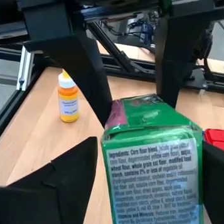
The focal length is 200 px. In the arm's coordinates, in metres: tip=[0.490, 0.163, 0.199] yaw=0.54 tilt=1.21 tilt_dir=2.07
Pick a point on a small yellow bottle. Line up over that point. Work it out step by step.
Small yellow bottle: at (68, 97)
Where the gripper would land: (145, 146)
Gap right in the image ≈ -0.094 m
Gap up in the image ≈ 0.211 m
Image right, in the arm's axes = (cos(yaw), sin(yaw)) = (cos(0.54), sin(0.54)) = (0.858, 0.514)
Image up, in the arm's axes = (-sin(yaw), cos(yaw)) = (-0.514, 0.858)
Move = gap right × image right + gap up × image up = -0.094 × (0.858, 0.514) + 0.211 × (-0.514, 0.858) = (-0.189, 0.133) m
Goal = tip + move = (0.490, 0.163) + (-0.189, 0.133) = (0.301, 0.296) m
Length of the move = √((-0.189)² + 0.133²) = 0.231 m
Already lined up (within 0.02 m)? 0.231 ≥ 0.02, so no
